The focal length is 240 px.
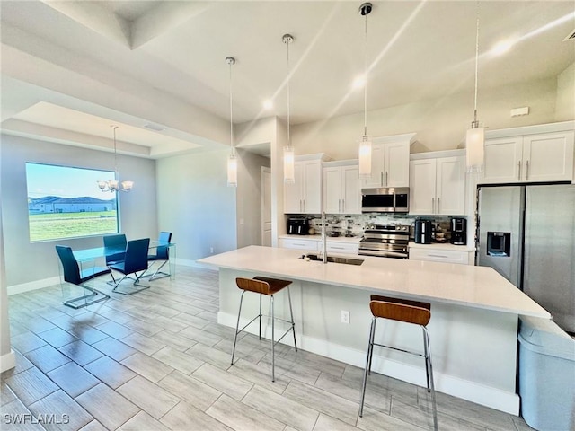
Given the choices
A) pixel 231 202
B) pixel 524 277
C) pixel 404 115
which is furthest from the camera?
pixel 231 202

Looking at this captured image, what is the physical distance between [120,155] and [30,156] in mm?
1591

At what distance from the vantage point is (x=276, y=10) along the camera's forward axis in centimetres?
201

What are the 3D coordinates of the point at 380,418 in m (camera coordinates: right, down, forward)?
(0.65, 1.41, 1.69)

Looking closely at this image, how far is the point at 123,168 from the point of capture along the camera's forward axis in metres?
5.81

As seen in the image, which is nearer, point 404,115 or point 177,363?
point 177,363

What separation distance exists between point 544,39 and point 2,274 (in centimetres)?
561

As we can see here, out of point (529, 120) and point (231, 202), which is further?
point (231, 202)

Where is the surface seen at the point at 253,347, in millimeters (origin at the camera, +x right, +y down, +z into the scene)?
(-350, 1378, 2533)

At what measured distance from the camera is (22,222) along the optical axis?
166 inches

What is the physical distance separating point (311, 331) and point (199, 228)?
4.13 metres

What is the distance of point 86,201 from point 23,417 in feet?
15.0

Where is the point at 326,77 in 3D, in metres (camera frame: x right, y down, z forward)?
(0.50, -1.76, 3.11)

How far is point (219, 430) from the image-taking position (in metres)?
1.62

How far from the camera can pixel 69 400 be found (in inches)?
74.0

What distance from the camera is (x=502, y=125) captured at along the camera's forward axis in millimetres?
3424

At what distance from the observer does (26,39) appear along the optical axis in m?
2.18

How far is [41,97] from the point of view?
8.25ft

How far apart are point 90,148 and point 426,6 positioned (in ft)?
20.3

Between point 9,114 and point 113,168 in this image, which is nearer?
point 9,114

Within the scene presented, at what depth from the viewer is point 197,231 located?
19.0ft

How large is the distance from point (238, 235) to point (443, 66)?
14.1ft

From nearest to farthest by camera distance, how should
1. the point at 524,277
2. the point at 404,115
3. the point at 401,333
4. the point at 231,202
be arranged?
the point at 401,333
the point at 524,277
the point at 404,115
the point at 231,202
